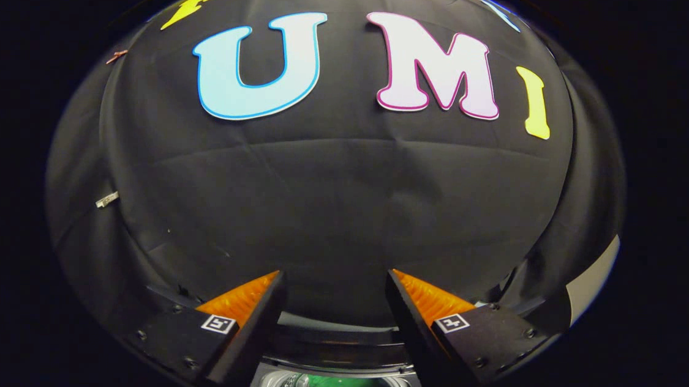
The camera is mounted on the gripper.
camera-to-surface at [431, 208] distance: 478 millimeters.
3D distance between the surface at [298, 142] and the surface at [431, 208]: 366 millimeters.
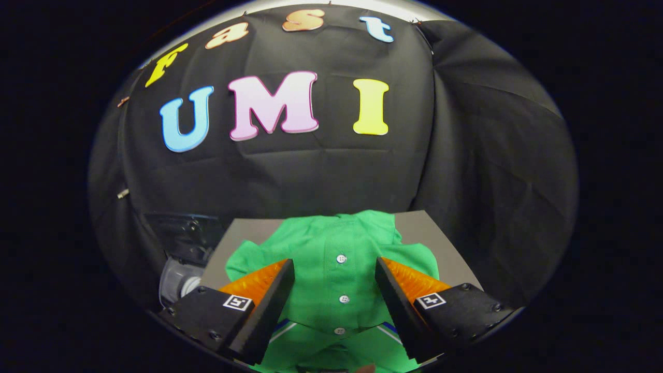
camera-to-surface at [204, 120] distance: 481 millimeters.
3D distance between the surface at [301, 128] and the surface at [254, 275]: 632 millimeters.
